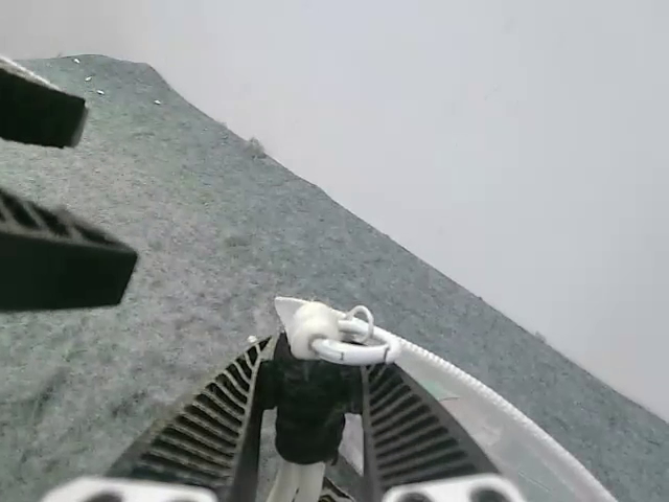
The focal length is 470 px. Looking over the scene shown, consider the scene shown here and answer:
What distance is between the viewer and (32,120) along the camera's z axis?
0.386 ft

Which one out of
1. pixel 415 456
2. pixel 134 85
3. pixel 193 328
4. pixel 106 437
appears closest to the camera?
pixel 415 456

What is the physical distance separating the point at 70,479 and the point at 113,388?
0.054 m

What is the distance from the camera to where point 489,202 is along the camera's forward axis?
42.6 cm

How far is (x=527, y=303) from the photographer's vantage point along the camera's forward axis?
0.438 metres

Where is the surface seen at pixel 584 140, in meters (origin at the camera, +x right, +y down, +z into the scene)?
(0.190, -0.088, 0.374)

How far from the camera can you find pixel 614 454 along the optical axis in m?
0.362

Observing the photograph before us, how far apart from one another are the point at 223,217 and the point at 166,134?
0.146 meters

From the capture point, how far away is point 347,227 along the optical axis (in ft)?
1.589

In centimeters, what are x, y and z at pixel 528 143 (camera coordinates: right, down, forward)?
(15.4, -9.0, 39.5)

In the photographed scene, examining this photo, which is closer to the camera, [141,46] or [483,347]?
[483,347]

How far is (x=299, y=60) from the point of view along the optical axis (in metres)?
0.482

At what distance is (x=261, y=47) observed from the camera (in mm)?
500

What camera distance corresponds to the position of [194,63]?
55.7cm

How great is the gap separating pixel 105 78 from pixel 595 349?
23.67 inches

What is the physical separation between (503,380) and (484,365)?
18mm

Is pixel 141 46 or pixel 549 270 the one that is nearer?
pixel 549 270

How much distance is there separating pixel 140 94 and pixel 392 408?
1.862ft

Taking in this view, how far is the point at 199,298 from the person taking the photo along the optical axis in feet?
1.140

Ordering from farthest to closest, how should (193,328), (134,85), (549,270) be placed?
(134,85)
(549,270)
(193,328)

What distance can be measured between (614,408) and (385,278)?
0.734ft

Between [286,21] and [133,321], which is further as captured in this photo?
[286,21]

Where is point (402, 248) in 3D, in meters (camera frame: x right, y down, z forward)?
(0.061, -0.004, 0.487)
